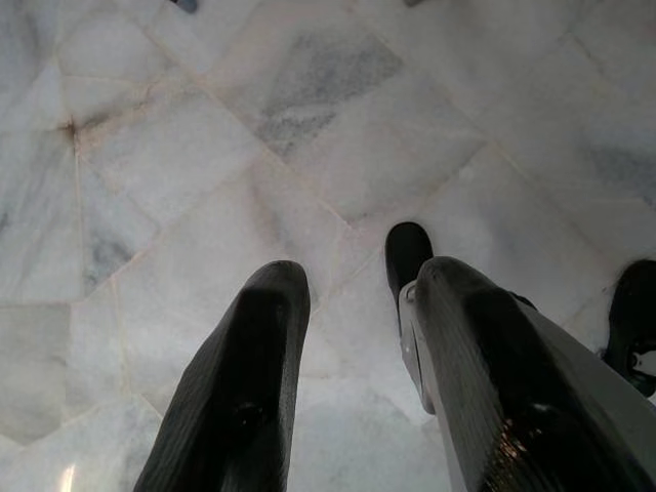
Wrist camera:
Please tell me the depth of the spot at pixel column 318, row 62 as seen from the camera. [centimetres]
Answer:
68.3
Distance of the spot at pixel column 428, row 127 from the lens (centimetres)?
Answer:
65.4
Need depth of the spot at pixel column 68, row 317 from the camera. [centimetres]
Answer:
74.7
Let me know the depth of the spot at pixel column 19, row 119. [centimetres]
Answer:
77.3
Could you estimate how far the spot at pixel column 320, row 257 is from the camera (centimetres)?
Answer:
67.6
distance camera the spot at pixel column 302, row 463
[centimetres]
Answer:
67.9
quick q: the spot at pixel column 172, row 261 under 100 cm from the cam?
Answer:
Yes
